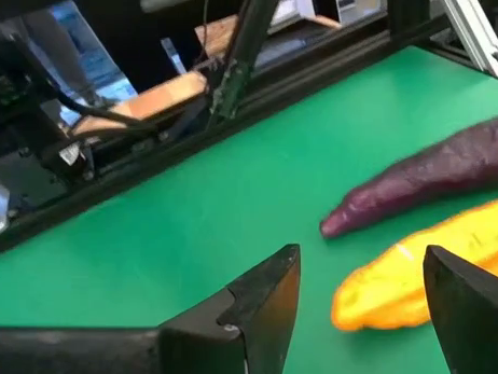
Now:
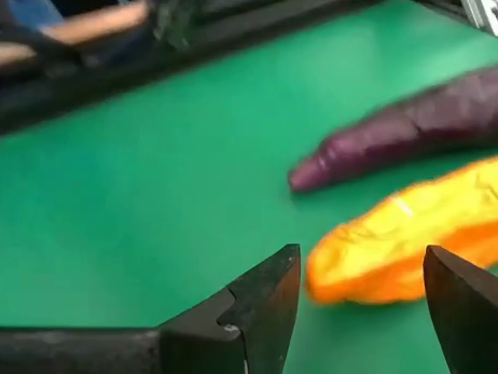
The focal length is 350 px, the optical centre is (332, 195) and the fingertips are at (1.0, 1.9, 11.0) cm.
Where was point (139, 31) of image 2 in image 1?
[198, 110]
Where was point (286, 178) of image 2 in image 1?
[318, 228]
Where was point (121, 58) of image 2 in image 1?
[186, 132]
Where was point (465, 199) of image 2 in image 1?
[454, 244]
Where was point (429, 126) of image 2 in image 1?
[427, 181]
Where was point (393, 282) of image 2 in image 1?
[400, 311]
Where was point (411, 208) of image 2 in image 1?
[411, 253]
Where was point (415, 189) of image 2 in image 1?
[416, 236]
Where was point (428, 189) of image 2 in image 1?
[425, 237]
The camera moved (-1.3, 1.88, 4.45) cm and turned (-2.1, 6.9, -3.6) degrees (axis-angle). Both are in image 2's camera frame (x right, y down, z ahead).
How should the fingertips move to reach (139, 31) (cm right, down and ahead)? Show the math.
Match in image 1: (198, 110)
Lens distortion: small
Corrected for the turn = (198, 110) rotated by (2.1, -6.9, 3.6) degrees = (152, 81)
Shift in y = 81 - 31 = 50 px
Pixels from centre = 81 - 195 = -114 px
Depth = (focal length * move down - pixels from centre * move ahead) / shift = (350 * 1.88 - (-114) * 4.45) / 50 = (658 - (-507.3)) / 50 = 1165.3 / 50 = 23.3 cm
Right of the camera ≈ -13.1 cm
Down from the camera ≈ -11.0 cm
From the fingertips = (right, down, depth) - fingertips = (-13.1, -11.0, 23.3) - (1.0, 1.9, 11.0) = (-14.1, -12.9, 12.3) cm
Between the fingers? no
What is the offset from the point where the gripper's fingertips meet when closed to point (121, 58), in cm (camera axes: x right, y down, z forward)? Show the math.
Match in image 1: (186, 132)
Lens distortion: small
Corrected for the turn = (186, 132) rotated by (2.1, -6.9, 3.6) degrees = (137, 103)
Shift in y = 103 - 58 = 45 px
Pixels from centre = 103 - 195 = -92 px
Depth = (focal length * move down - pixels from centre * move ahead) / shift = (350 * 1.88 - (-92) * 4.45) / 45 = (658 - (-409.4)) / 45 = 1067.4 / 45 = 23.7 cm
Right of the camera ≈ -14.5 cm
Down from the camera ≈ -9.4 cm
From the fingertips = (right, down, depth) - fingertips = (-14.5, -9.4, 23.7) - (1.0, 1.9, 11.0) = (-15.5, -11.3, 12.7) cm
Between the fingers? no
